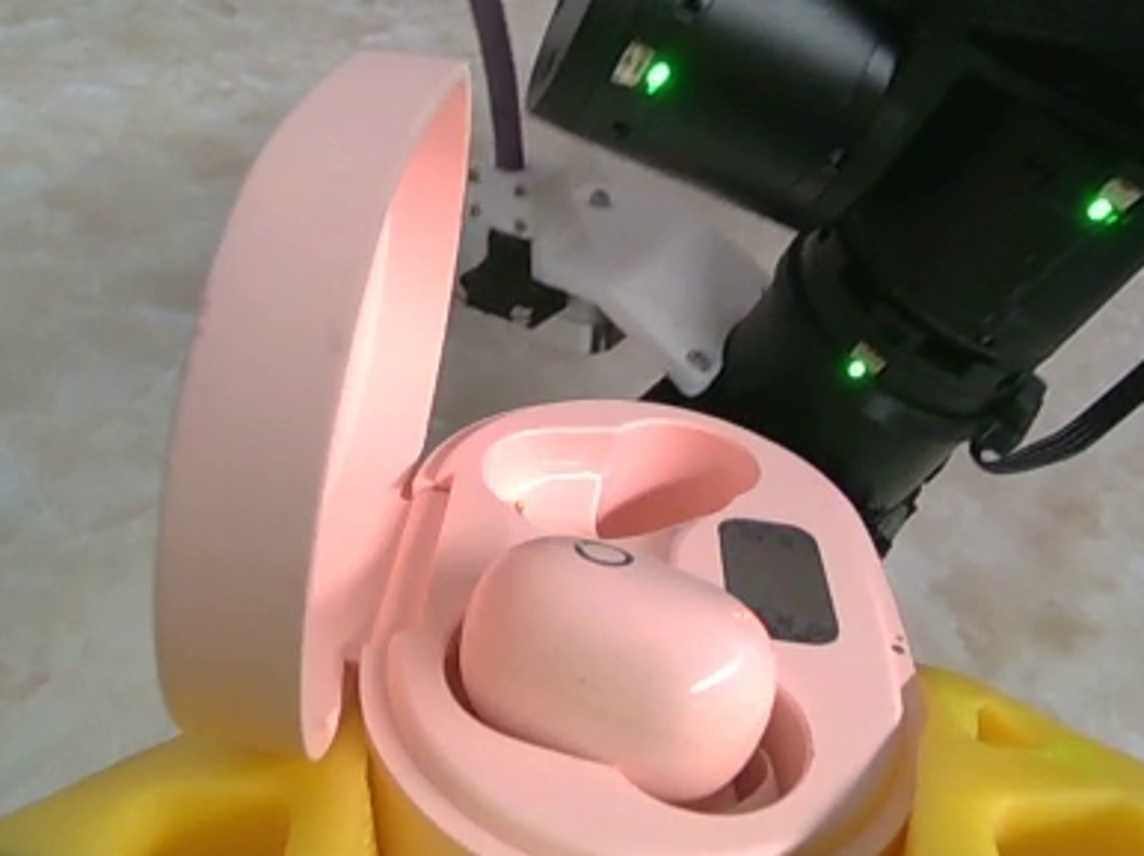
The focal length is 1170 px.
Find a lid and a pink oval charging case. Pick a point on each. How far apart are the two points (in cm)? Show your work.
Lid: pixel (309, 377), depth ≈ 6.1 cm
Pink oval charging case: pixel (315, 436), depth ≈ 6.3 cm
Offset in the image plane ≈ 0.3 cm
Depth offset = 6.3 - 6.1 = 0.2 cm
Total distance = sqrt(offset in the image plane^2 + depth offset^2) = sqrt(0.3^2 + 0.2^2) = 0.4 cm
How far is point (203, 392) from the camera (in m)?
0.063
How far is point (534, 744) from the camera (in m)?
0.072
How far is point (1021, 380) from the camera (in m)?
0.246
